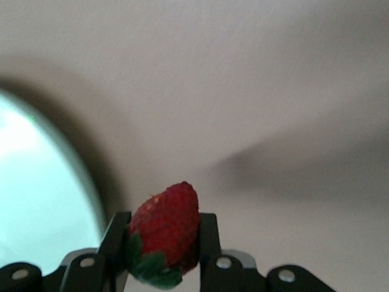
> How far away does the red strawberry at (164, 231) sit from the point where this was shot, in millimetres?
From the viewpoint of this photo, the red strawberry at (164, 231) is 130 mm away.
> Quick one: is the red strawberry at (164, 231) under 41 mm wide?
yes
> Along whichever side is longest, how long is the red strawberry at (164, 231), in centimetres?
Taking its longest dimension, the red strawberry at (164, 231) measures about 3.6 cm.
